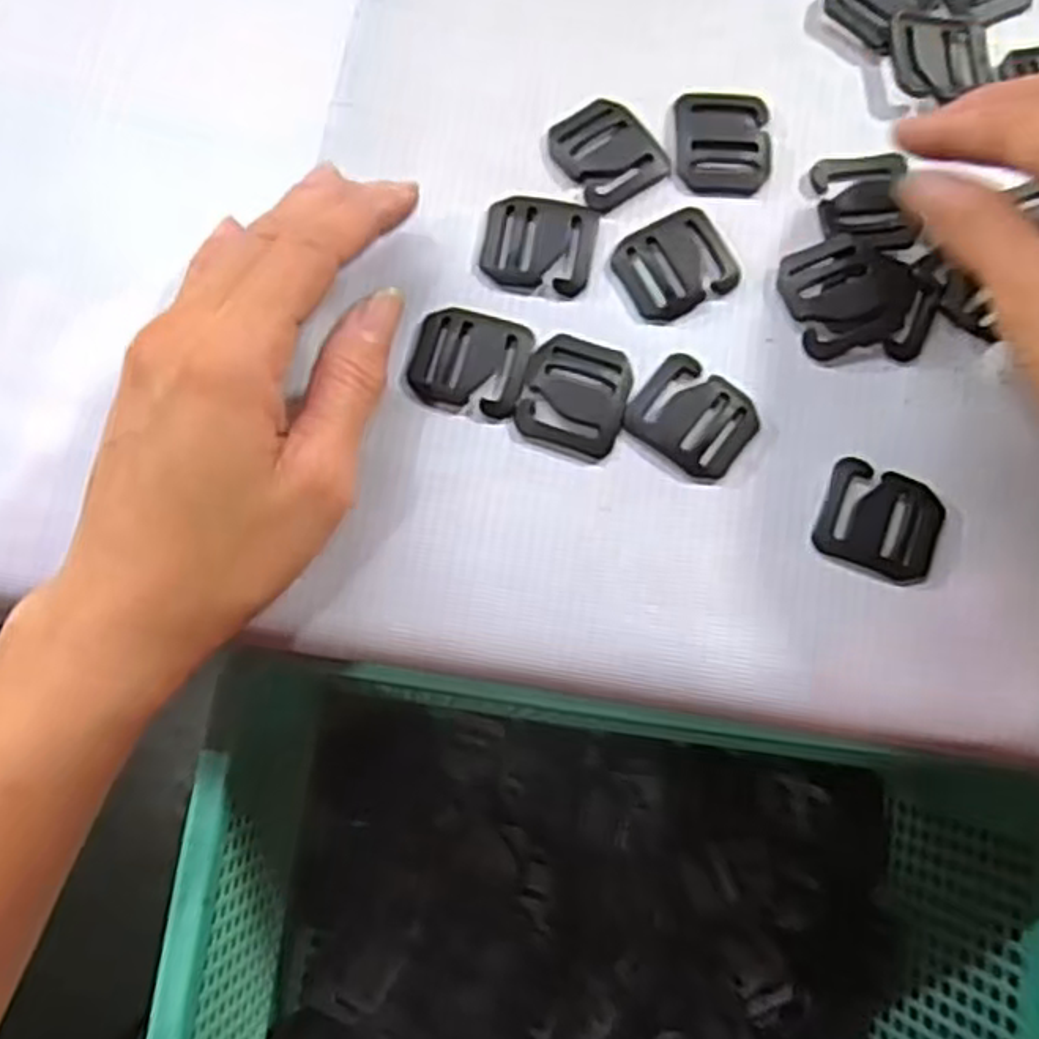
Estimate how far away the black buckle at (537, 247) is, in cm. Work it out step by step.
Opposite edges: (479, 247), (594, 247)
Actual size ~ 3.6 cm
Size in pixels = 594 - 479 = 115 px
Focal length ~ 980 px
Distance = focal length * actual size / size in pixels = 980 * 3.6 / 115 = 30.7 cm
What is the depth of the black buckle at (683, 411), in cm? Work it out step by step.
Opposite edges: (644, 383), (741, 453)
Actual size ~ 3.6 cm
Size in pixels = sqrt((741 - 644)**2 + (453 - 383)**2) = 120 px
Distance = focal length * actual size / size in pixels = 980 * 3.6 / 120 = 29.4 cm
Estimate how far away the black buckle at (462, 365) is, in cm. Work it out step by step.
Opposite edges: (411, 347), (522, 381)
Actual size ~ 3.5 cm
Size in pixels = sqrt((522 - 411)**2 + (381 - 347)**2) = 116 px
Distance = focal length * actual size / size in pixels = 980 * 3.5 / 116 = 29.6 cm
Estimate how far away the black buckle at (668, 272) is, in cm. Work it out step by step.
Opposite edges: (624, 291), (724, 241)
Actual size ~ 3.5 cm
Size in pixels = sqrt((724 - 624)**2 + (291 - 241)**2) = 112 px
Distance = focal length * actual size / size in pixels = 980 * 3.5 / 112 = 30.6 cm
